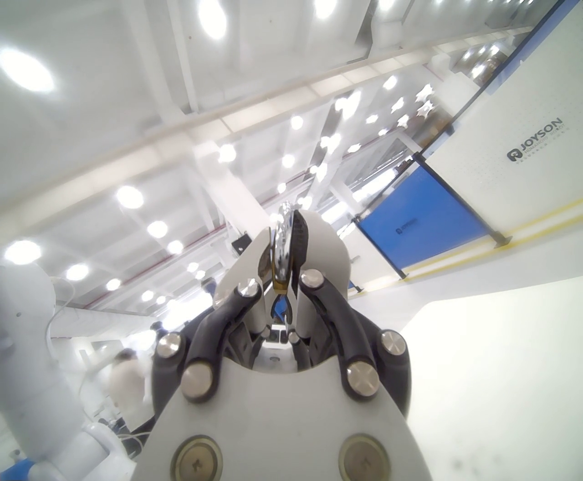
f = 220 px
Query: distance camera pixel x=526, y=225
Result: ~1.72 m.
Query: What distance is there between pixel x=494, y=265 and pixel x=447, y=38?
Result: ~4.83 m.
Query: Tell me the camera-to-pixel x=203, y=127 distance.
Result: ~2.60 m.
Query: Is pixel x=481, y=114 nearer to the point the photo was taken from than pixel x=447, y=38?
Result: Yes.
